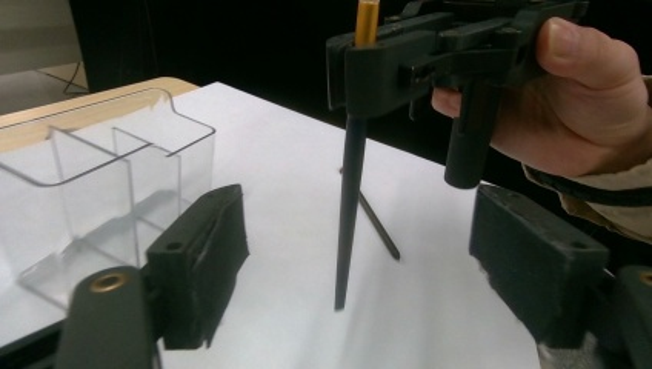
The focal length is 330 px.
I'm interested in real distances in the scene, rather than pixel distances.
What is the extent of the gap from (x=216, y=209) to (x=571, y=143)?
211 mm

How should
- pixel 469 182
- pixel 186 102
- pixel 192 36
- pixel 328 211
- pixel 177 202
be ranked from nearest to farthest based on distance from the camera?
pixel 469 182
pixel 177 202
pixel 328 211
pixel 186 102
pixel 192 36

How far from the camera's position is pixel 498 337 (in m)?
0.271

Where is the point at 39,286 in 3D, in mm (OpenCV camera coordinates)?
(-180, 64, 207)

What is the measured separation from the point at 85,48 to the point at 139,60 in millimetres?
172

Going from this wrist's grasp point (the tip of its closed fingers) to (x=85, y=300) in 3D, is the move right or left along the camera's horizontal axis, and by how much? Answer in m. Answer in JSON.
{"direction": "left", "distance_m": 0.051}

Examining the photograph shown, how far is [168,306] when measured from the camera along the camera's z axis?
0.068 m

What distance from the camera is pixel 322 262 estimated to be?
11.51 inches

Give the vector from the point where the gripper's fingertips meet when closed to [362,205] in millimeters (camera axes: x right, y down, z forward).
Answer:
(30, 15, 260)

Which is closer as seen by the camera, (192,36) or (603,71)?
(603,71)

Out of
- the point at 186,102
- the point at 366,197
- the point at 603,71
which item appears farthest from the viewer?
the point at 186,102

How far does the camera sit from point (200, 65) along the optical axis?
1036mm

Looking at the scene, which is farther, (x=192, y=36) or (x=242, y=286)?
(x=192, y=36)

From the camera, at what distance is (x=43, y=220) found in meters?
0.172

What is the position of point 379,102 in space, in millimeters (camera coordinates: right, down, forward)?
(18, -28, 114)

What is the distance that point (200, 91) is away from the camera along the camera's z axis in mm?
528

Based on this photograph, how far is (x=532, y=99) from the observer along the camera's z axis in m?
0.196

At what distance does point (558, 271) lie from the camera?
0.066 m

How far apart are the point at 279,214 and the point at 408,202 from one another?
6.53 inches

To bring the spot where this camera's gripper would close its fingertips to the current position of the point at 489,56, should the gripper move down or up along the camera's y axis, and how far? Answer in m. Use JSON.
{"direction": "up", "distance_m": 0.058}

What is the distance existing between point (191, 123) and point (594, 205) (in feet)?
0.997

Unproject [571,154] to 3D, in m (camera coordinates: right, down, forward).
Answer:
(0.148, -0.018, 0.200)

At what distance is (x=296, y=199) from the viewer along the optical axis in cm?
35.7

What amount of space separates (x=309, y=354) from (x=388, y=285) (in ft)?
0.319

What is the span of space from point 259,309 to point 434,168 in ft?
1.178

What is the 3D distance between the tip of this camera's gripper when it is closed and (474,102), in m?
0.112

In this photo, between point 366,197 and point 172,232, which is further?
point 366,197
